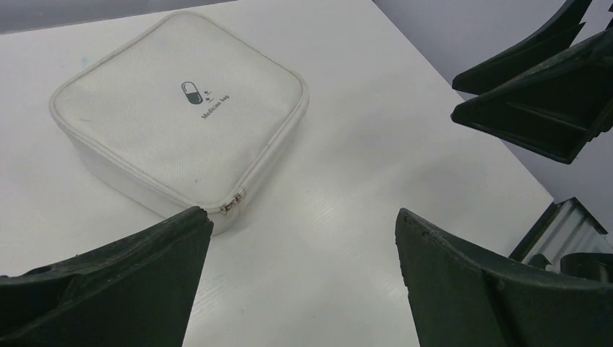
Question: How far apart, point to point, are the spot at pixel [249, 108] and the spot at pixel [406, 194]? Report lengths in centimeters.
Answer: 30.5 centimeters

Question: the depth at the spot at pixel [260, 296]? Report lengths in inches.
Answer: 15.3 inches

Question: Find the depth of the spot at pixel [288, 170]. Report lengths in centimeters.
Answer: 48.6 centimeters

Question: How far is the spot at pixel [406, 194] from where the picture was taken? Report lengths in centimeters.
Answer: 53.6 centimeters

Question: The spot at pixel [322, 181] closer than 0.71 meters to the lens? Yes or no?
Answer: yes

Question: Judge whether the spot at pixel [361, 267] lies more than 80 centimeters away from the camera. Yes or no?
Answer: no

